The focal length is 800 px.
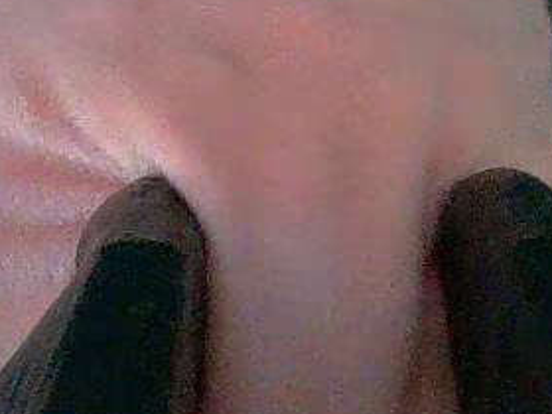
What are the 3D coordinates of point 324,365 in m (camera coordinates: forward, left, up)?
(0.083, -0.005, -0.016)

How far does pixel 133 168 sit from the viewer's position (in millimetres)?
93

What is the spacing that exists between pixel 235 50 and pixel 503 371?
1.98 inches

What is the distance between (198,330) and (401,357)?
0.075ft

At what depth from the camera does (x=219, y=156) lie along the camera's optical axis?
8.8cm

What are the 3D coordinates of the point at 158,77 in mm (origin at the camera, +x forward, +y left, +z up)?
(96, 14, 16)

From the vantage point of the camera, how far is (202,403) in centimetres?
8.0

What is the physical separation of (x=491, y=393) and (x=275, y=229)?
27 mm

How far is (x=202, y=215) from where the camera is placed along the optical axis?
8.4 centimetres

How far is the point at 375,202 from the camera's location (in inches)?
3.41

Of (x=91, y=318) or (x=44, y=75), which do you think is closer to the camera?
(x=91, y=318)

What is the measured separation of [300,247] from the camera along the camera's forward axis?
3.29 inches

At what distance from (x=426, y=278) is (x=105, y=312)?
36mm

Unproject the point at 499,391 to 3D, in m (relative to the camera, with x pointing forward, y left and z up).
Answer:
(0.074, -0.020, -0.017)

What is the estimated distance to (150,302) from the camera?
68 mm

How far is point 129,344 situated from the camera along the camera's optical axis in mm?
65

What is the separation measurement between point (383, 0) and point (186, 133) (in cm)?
3.8

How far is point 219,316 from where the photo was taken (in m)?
0.082

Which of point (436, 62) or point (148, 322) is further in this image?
point (436, 62)

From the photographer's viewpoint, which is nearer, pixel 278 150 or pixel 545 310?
pixel 545 310

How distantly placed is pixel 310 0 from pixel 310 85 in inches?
0.69
